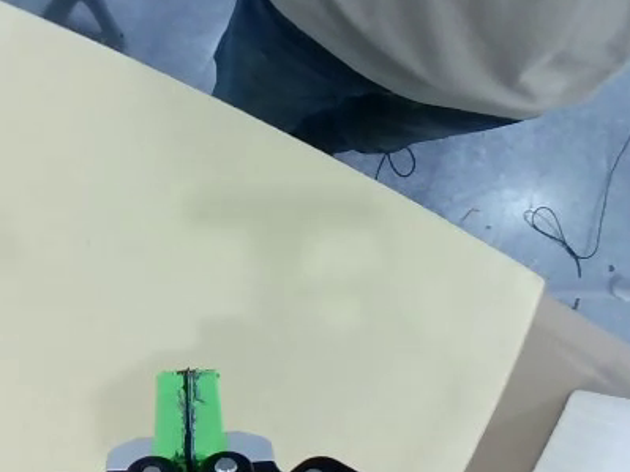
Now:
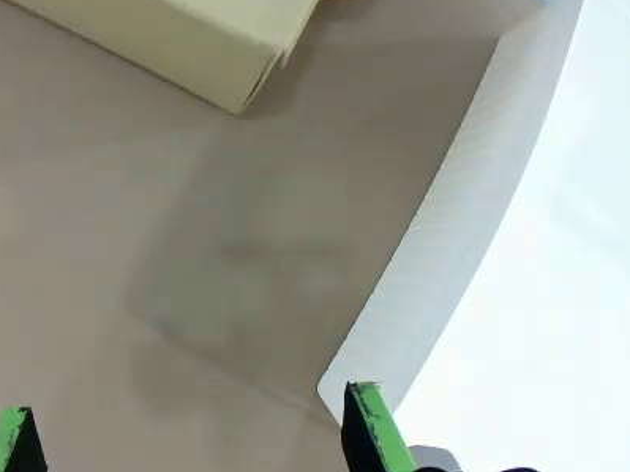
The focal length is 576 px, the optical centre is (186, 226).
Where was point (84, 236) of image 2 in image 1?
out of view
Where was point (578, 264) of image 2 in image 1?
out of view
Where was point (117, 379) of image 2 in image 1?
out of view
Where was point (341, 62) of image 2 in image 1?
out of view
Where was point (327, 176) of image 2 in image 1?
out of view
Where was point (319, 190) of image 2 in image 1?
out of view
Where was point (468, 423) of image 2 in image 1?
out of view
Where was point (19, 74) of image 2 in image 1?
out of view
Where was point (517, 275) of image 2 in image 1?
out of view
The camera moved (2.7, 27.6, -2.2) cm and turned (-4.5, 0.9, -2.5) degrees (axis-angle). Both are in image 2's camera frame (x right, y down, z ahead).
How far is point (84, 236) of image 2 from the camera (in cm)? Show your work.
Same point in image 1: out of view, so can't triangulate
Depth by eye ~ 39.0 cm
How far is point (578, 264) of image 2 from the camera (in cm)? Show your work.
Same point in image 1: out of view, so can't triangulate
Depth by eye ~ 26.6 cm
